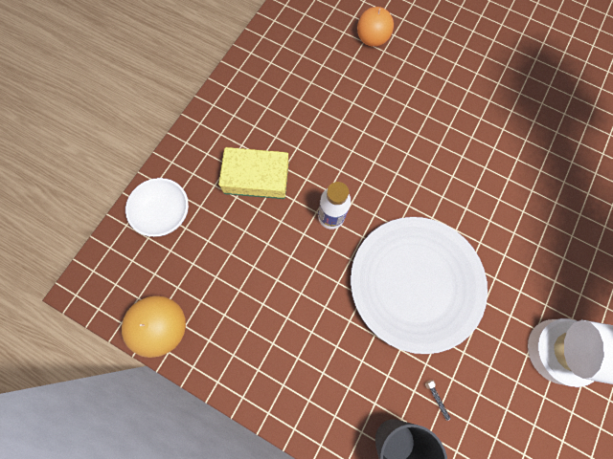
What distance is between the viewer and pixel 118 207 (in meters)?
0.628

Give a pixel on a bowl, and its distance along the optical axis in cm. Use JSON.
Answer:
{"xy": [157, 207], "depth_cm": 62.5}

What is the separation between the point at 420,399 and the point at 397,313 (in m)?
0.126

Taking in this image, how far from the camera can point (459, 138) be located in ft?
2.214

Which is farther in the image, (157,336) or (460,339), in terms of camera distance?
(460,339)

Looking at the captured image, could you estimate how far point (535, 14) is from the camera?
0.752m

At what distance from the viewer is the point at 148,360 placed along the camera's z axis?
56.5cm

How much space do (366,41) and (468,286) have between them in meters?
0.466

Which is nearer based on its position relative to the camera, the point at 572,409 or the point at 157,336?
the point at 157,336

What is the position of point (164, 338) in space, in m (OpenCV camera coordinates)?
(-0.189, 0.145, 0.509)

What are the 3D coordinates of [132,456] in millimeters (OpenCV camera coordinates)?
(-302, 395, 663)

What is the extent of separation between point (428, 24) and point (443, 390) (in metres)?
0.661

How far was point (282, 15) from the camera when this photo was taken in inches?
29.10

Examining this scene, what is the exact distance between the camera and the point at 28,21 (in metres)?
1.604

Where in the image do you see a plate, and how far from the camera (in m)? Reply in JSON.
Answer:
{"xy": [419, 285], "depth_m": 0.599}

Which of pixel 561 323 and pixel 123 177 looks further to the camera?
pixel 123 177

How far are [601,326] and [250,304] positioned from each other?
0.463 meters

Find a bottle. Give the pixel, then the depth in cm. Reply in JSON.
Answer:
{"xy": [334, 206], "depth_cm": 53.7}

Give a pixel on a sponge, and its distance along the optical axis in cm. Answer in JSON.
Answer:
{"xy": [254, 173], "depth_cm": 60.6}

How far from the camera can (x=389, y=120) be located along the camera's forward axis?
68.2 centimetres

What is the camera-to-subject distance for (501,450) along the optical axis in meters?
0.541
